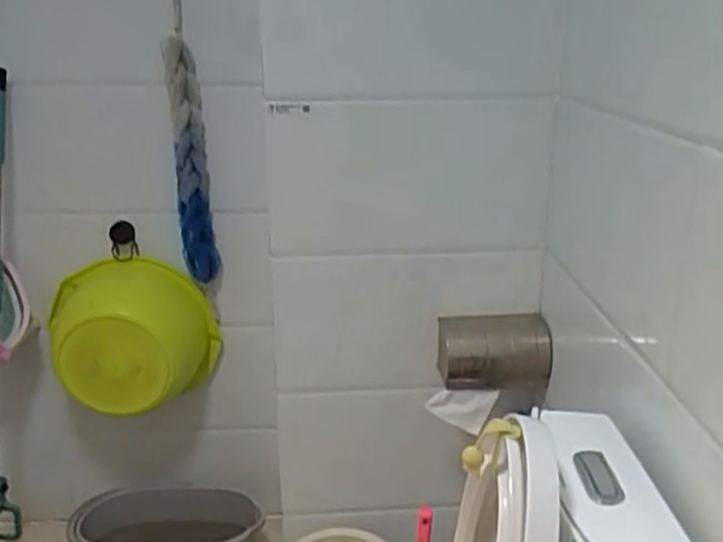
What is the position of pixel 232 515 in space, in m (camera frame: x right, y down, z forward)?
(-0.319, 0.608, 1.823)

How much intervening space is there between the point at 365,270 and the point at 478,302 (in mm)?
240

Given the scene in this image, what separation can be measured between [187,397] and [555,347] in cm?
100.5

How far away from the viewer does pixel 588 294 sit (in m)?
1.388

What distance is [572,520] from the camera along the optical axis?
0.820 metres

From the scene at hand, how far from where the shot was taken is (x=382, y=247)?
1.428 metres

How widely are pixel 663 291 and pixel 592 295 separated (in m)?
0.153

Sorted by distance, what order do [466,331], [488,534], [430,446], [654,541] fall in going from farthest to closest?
1. [430,446]
2. [466,331]
3. [488,534]
4. [654,541]

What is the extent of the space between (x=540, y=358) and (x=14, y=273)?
1.206 meters

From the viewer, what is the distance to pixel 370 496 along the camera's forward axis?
5.993 feet

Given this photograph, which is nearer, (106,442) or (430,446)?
(430,446)

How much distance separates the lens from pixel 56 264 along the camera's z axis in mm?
1780

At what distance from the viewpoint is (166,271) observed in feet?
5.861

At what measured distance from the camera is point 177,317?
1803mm

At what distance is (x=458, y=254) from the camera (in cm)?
141.8

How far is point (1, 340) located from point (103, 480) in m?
0.508

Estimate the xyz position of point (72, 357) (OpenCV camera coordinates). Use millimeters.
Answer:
(-671, 202, 1720)

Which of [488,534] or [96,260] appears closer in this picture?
[488,534]

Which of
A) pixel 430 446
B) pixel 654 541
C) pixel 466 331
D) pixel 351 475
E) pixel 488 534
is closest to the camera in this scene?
pixel 654 541

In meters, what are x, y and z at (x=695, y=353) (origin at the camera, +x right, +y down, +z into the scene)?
(0.596, 0.148, 1.287)

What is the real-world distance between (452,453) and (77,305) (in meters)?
0.935

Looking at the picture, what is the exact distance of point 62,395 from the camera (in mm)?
2030
